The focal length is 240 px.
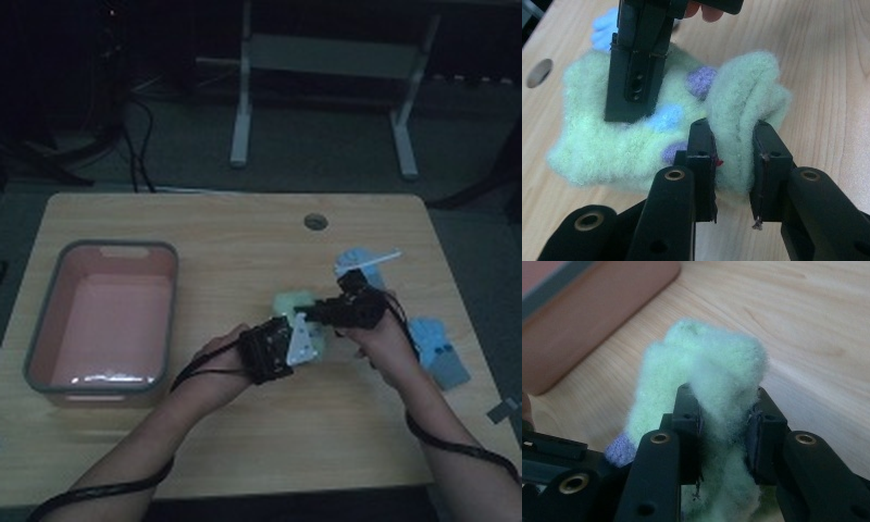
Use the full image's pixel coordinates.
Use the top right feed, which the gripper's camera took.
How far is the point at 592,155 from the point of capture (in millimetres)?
112

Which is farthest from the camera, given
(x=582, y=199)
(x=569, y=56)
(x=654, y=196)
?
(x=569, y=56)

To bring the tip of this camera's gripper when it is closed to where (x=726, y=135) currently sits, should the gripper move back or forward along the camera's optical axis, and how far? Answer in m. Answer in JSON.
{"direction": "back", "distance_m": 0.023}

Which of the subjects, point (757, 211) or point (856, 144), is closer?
point (757, 211)

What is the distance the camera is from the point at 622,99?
109mm

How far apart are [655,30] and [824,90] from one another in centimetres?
13.2

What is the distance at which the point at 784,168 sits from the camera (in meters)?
0.073

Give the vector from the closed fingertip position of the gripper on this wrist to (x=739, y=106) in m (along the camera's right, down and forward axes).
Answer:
(0.001, -0.015, -0.024)

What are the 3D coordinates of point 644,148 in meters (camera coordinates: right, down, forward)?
(-0.021, 0.007, 0.098)

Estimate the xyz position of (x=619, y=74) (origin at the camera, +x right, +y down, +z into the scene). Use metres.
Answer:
(-0.033, -0.024, 0.103)

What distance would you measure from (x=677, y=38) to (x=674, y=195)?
21.9 cm

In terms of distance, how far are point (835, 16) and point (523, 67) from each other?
0.418 m

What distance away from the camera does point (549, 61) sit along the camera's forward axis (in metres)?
0.343

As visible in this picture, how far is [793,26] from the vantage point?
19.5cm

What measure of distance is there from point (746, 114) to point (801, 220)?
0.040 metres

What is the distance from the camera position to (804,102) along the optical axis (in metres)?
0.166

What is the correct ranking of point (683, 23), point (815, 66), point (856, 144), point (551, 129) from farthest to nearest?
point (551, 129) → point (683, 23) → point (815, 66) → point (856, 144)

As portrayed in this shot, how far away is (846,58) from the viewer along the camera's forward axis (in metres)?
0.166

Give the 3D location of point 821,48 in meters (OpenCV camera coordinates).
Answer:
(0.097, -0.063, 0.177)

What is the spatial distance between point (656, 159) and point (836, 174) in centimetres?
11.3

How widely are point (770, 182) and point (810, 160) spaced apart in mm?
90

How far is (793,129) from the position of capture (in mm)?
161

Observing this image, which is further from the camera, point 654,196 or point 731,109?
point 731,109

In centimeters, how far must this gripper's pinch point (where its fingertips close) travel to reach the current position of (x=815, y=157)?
7.2

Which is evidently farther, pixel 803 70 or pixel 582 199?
pixel 582 199

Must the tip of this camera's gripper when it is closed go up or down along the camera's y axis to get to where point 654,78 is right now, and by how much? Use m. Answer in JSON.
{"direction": "up", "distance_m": 0.028}

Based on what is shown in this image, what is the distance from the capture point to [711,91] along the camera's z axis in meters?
0.096
